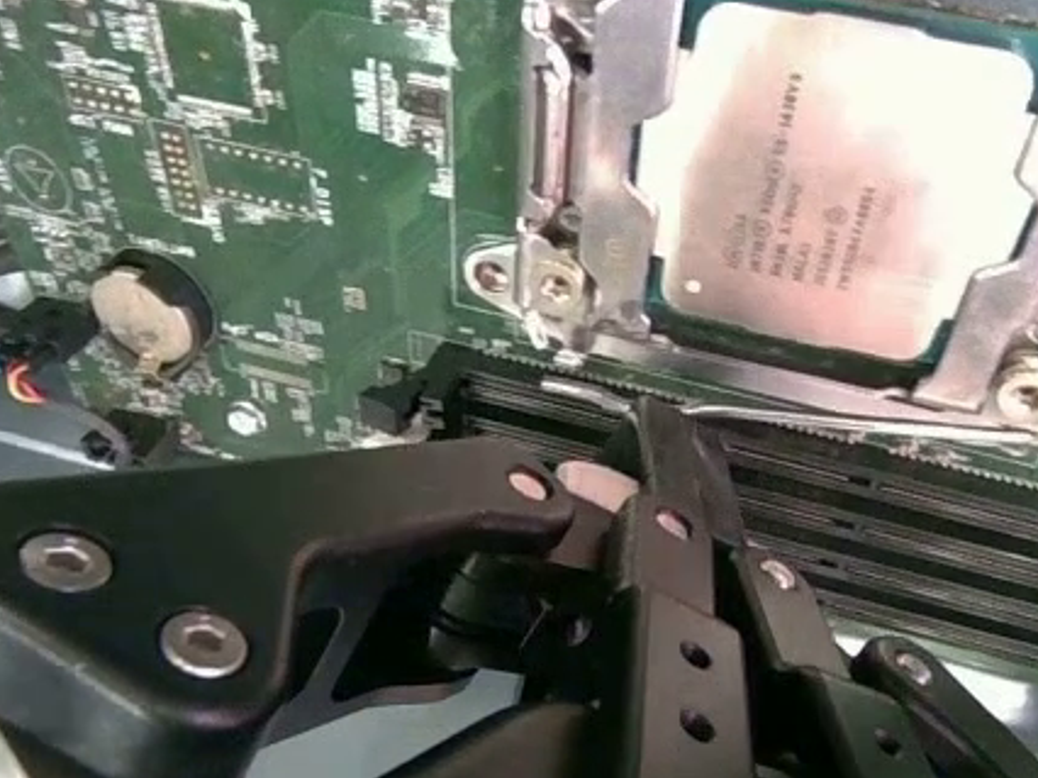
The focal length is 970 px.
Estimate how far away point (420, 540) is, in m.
0.097
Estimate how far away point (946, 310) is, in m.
0.131
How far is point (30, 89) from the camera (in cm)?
15.7
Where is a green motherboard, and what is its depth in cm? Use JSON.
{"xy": [288, 145], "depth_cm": 15.1}
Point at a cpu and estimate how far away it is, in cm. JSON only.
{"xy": [844, 196], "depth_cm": 12.3}
